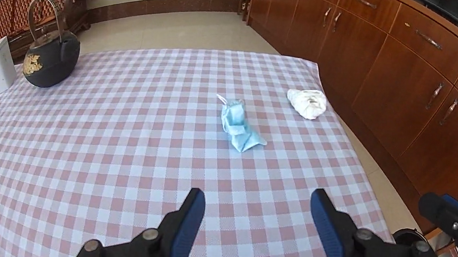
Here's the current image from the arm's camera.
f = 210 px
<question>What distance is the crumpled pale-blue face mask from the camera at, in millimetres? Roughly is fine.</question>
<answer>246 millimetres</answer>
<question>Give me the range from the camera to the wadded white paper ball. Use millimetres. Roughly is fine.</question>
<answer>313 millimetres</answer>
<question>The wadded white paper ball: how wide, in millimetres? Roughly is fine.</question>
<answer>58 millimetres</answer>
